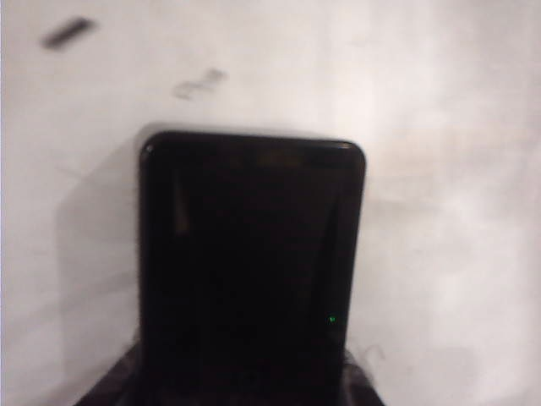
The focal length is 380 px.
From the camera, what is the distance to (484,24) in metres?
0.105

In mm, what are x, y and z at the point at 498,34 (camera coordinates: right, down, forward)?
(61, -47, 107)

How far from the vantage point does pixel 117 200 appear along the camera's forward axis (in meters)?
0.096

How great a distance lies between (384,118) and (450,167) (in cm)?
2.8

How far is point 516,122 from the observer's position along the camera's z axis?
11.7 centimetres

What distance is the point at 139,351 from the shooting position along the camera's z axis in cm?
9.3

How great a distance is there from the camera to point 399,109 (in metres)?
0.106

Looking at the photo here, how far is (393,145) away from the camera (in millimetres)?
109

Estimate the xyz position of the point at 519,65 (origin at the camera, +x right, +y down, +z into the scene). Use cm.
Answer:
(7.0, -4.0, 11.2)

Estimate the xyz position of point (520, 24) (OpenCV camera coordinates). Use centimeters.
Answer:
(6.8, -5.1, 10.8)

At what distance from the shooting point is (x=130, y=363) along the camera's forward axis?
0.284 feet

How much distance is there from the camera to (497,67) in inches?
4.31

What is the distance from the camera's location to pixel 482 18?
0.341 ft
